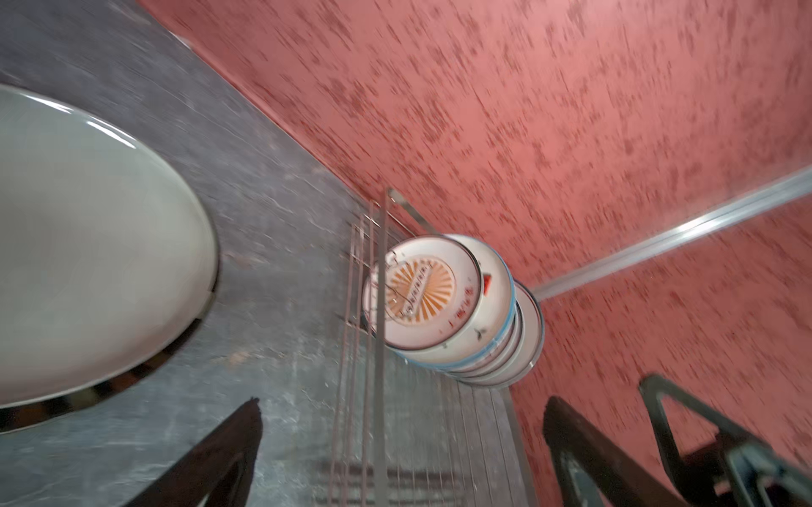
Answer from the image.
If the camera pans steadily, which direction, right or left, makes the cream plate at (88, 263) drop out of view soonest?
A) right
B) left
A
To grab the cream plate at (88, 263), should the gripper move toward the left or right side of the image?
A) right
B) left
B
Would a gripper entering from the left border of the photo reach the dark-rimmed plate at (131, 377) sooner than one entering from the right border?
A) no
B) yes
B
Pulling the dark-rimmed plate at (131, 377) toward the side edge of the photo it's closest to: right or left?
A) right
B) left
B
